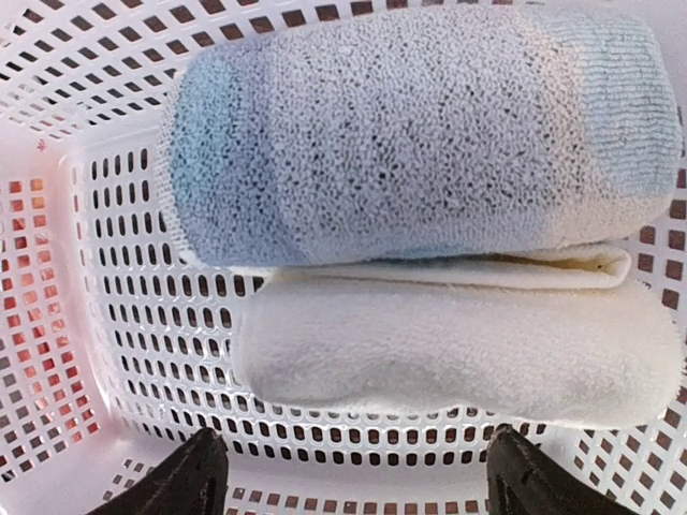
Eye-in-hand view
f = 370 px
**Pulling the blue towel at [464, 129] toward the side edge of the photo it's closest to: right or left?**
Right.

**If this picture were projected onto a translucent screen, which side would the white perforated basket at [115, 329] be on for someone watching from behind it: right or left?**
Right.

